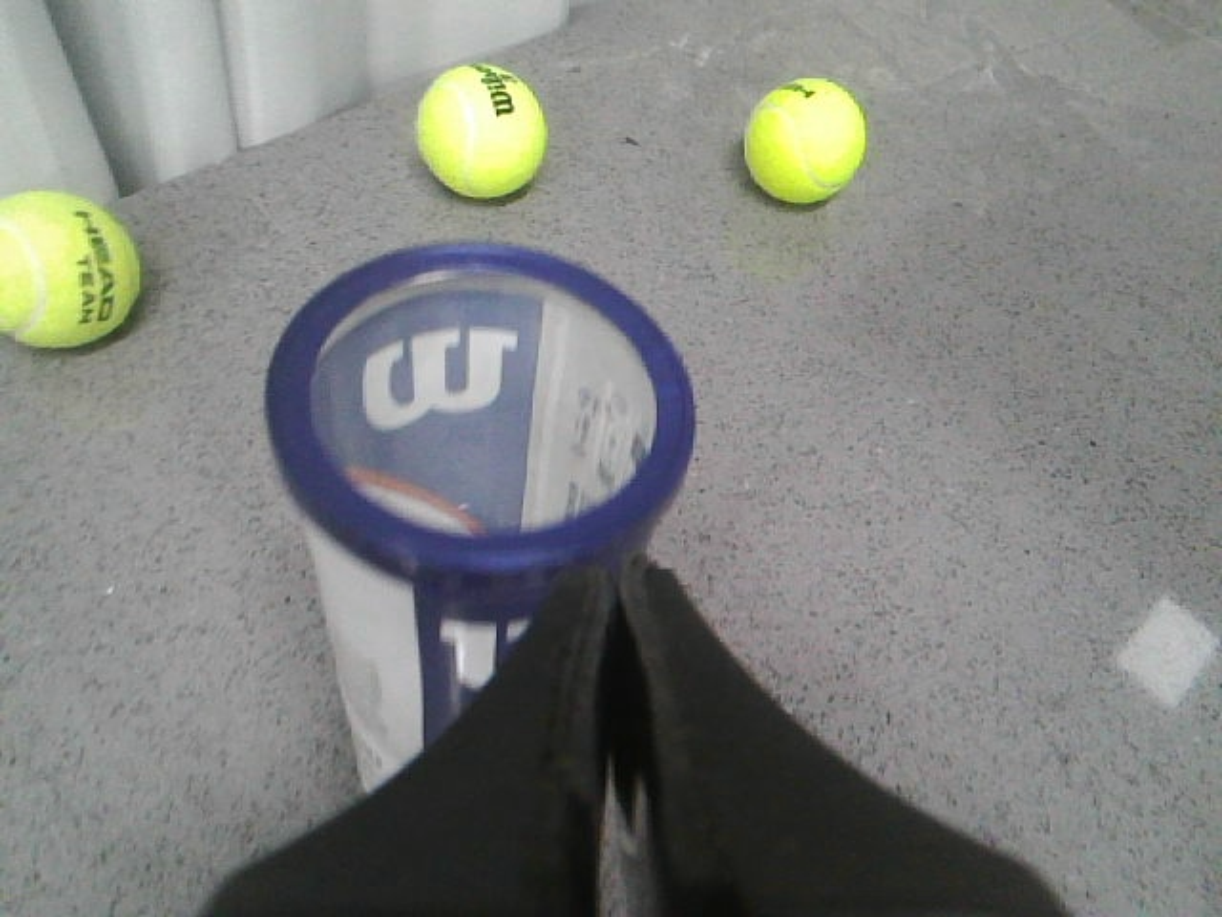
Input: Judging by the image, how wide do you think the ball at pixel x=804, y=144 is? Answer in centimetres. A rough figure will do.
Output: Approximately 6 cm
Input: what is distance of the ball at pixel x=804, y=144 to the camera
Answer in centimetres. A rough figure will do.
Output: Approximately 50 cm
